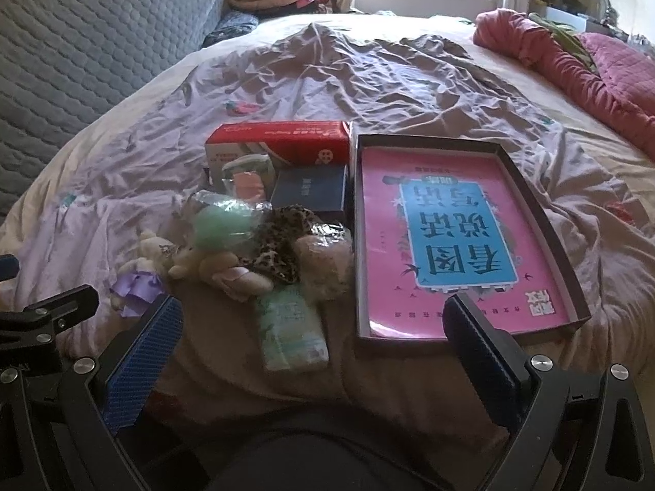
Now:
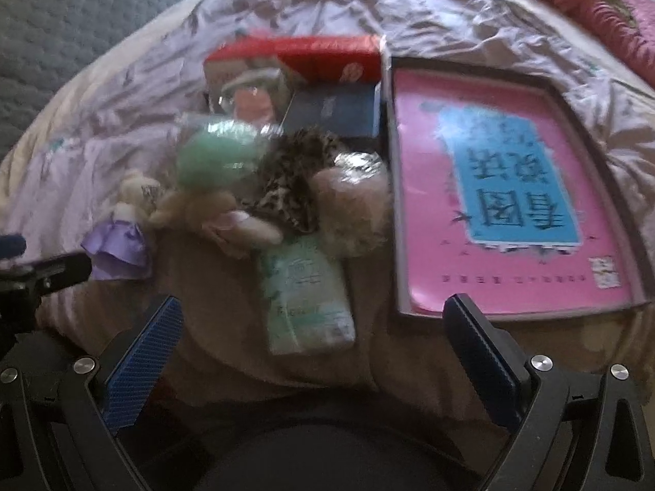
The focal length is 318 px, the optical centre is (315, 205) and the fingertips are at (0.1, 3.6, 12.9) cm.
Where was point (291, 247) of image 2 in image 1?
[279, 293]
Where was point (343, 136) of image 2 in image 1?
[317, 210]
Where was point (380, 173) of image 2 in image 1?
[345, 238]
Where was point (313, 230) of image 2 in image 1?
[295, 281]
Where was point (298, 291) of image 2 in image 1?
[286, 324]
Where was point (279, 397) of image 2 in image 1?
[275, 410]
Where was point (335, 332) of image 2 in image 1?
[314, 354]
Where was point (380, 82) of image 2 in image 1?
[348, 163]
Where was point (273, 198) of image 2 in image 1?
[265, 258]
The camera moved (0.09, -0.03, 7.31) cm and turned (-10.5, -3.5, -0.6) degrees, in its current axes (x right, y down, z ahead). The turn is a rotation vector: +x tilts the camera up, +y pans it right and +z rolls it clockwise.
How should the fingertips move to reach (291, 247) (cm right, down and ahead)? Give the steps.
In image 1: (279, 293)
Lens distortion: too large to triangulate
Depth ≈ 19.4 cm
Right of the camera = (x - centre x) × depth / focal length = (291 - 315) × 19.4 / 318 = -1.5 cm
Down from the camera = (y - centre y) × depth / focal length = (247 - 205) × 19.4 / 318 = 2.6 cm
Offset = (right, down, depth) - fingertips = (-1.5, 2.6, 19.4) - (0.1, 3.6, 12.9) = (-1.6, -1.0, 6.5) cm
Between the fingers? no
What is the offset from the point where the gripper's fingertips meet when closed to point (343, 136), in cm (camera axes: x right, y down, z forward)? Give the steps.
In image 1: (317, 210)
Lens distortion: too large to triangulate
Depth ≈ 21.7 cm
Right of the camera = (x - centre x) × depth / focal length = (343 - 315) × 21.7 / 318 = 1.9 cm
Down from the camera = (y - centre y) × depth / focal length = (136 - 205) × 21.7 / 318 = -4.7 cm
Offset = (right, down, depth) - fingertips = (1.9, -4.7, 21.7) - (0.1, 3.6, 12.9) = (1.8, -8.3, 8.8) cm
Between the fingers? no
